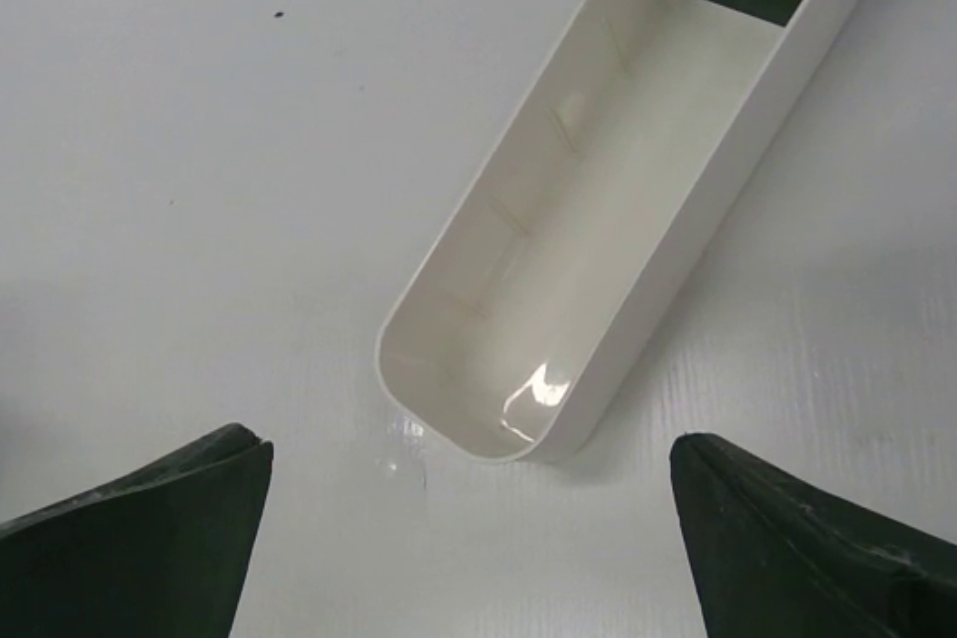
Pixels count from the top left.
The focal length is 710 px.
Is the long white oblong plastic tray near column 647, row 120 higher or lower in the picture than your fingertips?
The long white oblong plastic tray near column 647, row 120 is higher in the picture.
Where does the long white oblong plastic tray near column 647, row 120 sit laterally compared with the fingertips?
Roughly 97 millimeters to the right for the long white oblong plastic tray near column 647, row 120.
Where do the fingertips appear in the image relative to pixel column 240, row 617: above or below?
In the image, the fingertips are above pixel column 240, row 617.
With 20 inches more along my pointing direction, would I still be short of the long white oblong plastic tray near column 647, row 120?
No
